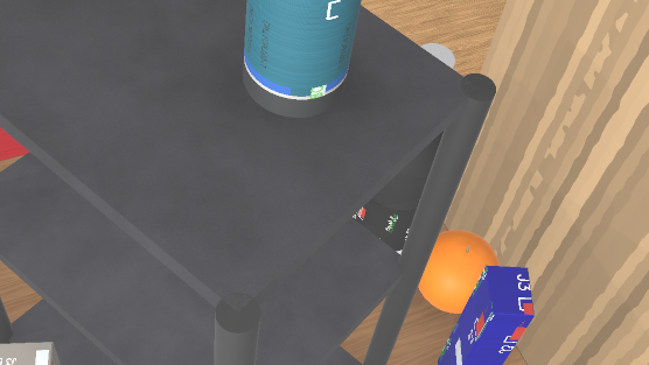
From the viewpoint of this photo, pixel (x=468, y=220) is 54.1 in away.
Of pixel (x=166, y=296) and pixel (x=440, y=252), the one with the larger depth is pixel (x=440, y=252).
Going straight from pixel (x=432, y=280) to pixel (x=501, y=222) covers 17.8 in.
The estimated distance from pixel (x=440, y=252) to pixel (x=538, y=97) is 13.3 in.
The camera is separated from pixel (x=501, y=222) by 50.4 in.
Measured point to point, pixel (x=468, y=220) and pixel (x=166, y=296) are 31.6 in apart.
